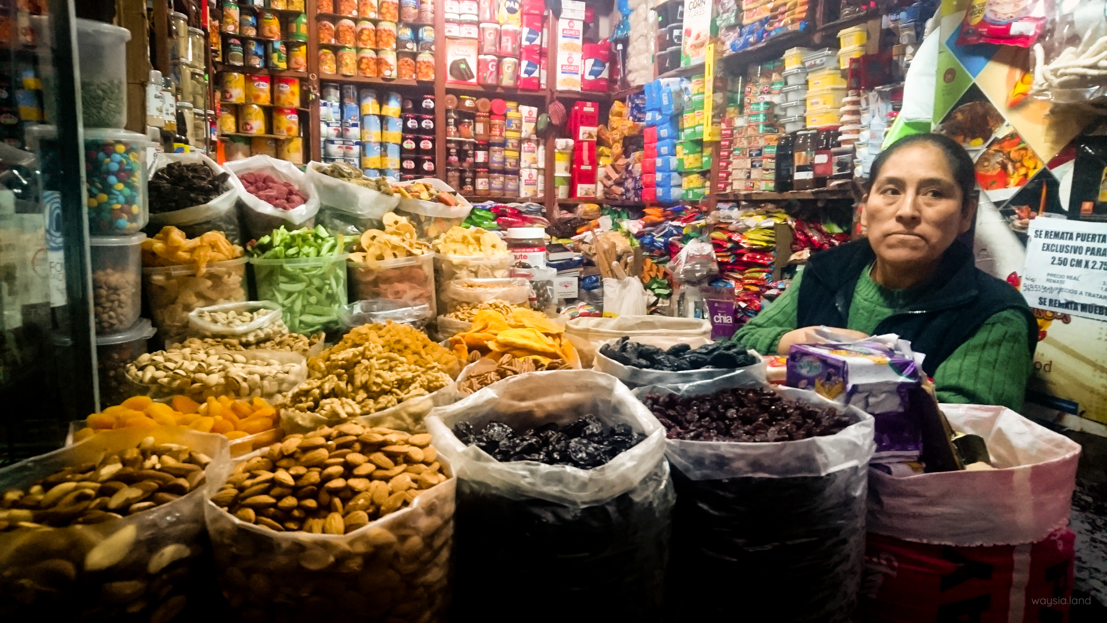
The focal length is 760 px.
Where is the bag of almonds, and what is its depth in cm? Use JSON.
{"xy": [335, 529], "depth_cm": 75.6}
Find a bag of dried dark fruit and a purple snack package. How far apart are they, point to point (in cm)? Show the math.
Bag of dried dark fruit: pixel (673, 361), depth ≈ 118.4 cm
Purple snack package: pixel (867, 388), depth ≈ 101.4 cm
Difference across the image ≈ 23.4 cm
Depth difference = 118.4 − 101.4 = 17.0 cm
Straight-line distance = √(difference across the image² + depth difference²) = √(23.4² + 17.0²) = 28.9 cm
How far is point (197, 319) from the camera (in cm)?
142.4
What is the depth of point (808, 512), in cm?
88.3
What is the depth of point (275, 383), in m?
1.223
